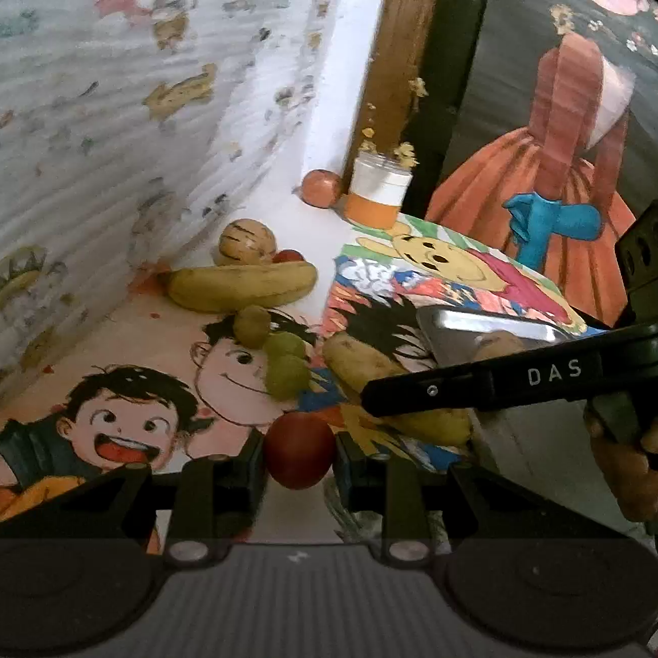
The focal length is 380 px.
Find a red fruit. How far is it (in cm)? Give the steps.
Location: (299, 446)
Edge pixels: (277, 482), (319, 417)
Span in the image = √((319 - 277)² + (482 - 417)²) = 77 px
True span ≈ 2.9 cm
Distance from the camera = focal length × true span / span in the image = 380 × 2.9 / 77 = 14.3 cm
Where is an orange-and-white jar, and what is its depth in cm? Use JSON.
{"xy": [377, 188], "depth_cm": 46.5}
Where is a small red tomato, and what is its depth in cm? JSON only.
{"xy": [288, 254], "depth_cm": 33.2}
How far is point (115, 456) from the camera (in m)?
0.165
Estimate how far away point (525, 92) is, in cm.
52.5
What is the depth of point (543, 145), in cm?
57.5
